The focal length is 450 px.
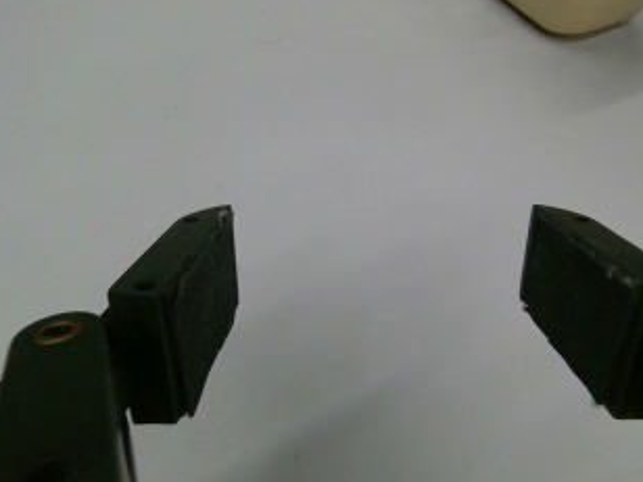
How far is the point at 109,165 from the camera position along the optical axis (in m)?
0.20

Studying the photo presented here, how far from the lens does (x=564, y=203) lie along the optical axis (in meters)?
0.20

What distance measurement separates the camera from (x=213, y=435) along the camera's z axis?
0.14 m

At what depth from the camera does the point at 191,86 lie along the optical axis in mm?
232

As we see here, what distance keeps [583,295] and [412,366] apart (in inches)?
3.17

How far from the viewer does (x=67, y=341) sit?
0.07 meters

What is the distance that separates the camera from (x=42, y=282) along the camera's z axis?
167 millimetres

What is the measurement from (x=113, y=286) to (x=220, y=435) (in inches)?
3.28

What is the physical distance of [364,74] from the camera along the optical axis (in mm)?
244

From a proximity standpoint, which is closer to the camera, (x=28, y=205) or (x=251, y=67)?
(x=28, y=205)

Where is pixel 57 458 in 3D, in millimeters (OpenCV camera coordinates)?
(-29, 24, 52)

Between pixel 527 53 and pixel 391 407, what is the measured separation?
0.23 meters

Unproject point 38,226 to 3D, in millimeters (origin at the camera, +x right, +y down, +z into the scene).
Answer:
(-108, -6, 181)

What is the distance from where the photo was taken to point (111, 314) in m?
0.07

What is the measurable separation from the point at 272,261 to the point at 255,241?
1.2 cm

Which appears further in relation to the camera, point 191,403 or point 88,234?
point 88,234

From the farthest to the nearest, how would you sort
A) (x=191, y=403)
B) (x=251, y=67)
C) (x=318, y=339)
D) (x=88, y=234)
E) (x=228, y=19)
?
(x=228, y=19) > (x=251, y=67) > (x=88, y=234) > (x=318, y=339) > (x=191, y=403)

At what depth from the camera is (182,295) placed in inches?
3.00

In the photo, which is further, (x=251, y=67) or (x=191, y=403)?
(x=251, y=67)

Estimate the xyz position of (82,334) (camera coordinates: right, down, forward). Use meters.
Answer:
(-0.036, 0.014, 0.071)

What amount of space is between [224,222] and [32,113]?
0.17 meters

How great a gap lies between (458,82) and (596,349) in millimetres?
198

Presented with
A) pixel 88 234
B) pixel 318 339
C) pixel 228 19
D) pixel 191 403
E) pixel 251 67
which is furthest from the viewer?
pixel 228 19
